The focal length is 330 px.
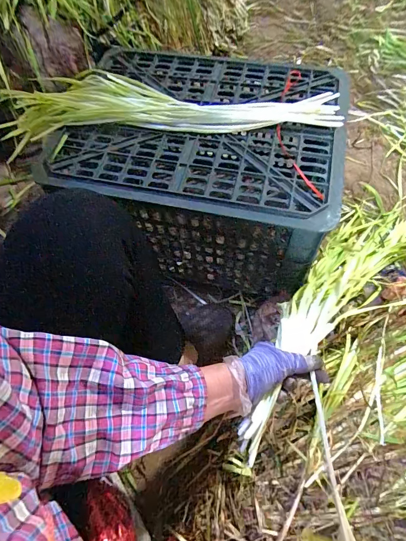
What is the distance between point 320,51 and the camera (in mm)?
1108

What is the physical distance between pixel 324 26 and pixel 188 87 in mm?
990

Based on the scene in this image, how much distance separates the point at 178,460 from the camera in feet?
1.966

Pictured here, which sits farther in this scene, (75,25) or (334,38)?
(334,38)

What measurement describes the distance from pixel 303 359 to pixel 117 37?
0.790 m

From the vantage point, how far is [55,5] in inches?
25.80

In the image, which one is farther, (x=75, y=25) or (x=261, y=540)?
(x=75, y=25)

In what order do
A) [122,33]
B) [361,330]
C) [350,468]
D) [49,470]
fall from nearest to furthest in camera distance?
1. [49,470]
2. [350,468]
3. [361,330]
4. [122,33]

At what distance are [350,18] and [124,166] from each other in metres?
1.305

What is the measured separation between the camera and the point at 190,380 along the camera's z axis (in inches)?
14.60

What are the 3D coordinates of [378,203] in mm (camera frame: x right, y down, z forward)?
(447, -170, 827)

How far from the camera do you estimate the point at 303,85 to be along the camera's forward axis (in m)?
0.606

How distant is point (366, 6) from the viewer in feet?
4.235

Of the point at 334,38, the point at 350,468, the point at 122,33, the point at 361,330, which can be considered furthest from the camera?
the point at 334,38

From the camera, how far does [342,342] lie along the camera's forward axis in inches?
25.97

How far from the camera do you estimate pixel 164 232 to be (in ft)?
1.939

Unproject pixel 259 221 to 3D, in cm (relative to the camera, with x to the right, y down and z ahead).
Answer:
(8.3, -7.2, 48.1)

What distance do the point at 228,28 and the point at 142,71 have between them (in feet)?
2.196

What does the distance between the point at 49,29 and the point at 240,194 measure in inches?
23.43

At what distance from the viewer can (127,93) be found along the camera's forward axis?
0.578m

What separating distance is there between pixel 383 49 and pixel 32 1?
1103 millimetres

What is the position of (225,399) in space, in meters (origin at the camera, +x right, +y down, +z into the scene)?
(0.027, 0.155, 0.390)

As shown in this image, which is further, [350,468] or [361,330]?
[361,330]
